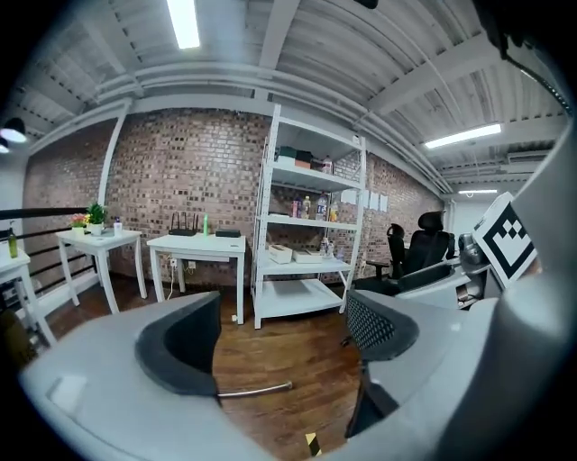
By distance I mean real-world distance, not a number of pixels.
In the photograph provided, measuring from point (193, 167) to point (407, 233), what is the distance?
430.5 cm

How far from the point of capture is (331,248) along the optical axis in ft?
4.846

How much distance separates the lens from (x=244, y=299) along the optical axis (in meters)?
1.491

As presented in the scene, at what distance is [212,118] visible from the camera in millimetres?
1299

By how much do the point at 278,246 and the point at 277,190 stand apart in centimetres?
72.6

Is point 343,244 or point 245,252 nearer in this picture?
point 245,252

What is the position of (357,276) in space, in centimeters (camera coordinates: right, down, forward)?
(124.2, 88.5, 220.7)

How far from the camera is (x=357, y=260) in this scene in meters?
2.165

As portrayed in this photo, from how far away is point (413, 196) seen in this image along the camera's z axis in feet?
8.748

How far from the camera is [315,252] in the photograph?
4.348ft

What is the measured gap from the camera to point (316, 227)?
186.2cm

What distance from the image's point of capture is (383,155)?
2.187 metres

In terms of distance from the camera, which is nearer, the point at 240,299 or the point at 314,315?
the point at 240,299

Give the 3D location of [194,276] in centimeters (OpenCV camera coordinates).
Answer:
(-114.9, 60.6, 142.4)

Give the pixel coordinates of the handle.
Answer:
[256,391]

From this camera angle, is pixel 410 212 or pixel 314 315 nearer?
pixel 314 315

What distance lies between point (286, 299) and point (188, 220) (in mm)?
1399

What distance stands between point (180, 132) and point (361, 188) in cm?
220.6
